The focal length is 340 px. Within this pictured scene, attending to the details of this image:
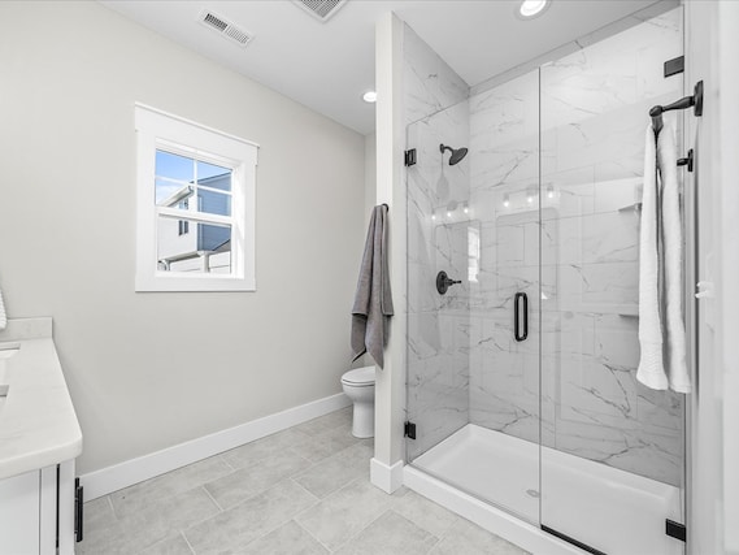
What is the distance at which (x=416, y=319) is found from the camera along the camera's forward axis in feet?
6.70

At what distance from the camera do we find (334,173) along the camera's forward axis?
10.1ft

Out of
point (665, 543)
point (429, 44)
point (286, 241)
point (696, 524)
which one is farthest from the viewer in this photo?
point (286, 241)

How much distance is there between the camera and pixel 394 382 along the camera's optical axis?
6.24 feet

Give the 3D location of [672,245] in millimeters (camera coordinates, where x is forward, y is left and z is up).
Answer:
(1122, -985, 106)

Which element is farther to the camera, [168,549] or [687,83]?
[168,549]

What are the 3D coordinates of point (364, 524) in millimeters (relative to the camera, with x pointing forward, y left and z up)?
(1580, 27, -1152)

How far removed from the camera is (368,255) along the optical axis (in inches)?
77.1

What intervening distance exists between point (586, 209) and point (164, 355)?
8.49ft

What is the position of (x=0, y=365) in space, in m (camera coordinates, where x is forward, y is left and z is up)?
(1.15, 1.28, -0.31)

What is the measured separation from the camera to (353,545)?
1.45m

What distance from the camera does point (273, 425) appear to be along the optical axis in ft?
8.25

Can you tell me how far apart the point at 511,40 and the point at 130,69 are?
7.59 feet

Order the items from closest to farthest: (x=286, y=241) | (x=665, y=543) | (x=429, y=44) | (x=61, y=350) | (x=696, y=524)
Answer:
(x=696, y=524)
(x=665, y=543)
(x=61, y=350)
(x=429, y=44)
(x=286, y=241)

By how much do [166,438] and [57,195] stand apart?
1462 millimetres

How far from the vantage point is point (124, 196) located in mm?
1874

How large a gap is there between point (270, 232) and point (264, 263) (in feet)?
0.81

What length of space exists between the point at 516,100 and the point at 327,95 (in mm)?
1411

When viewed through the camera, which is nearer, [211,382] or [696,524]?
[696,524]

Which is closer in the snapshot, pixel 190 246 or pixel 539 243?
pixel 539 243

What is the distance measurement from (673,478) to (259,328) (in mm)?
2541

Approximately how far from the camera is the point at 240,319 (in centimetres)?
239

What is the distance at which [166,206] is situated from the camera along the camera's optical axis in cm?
214
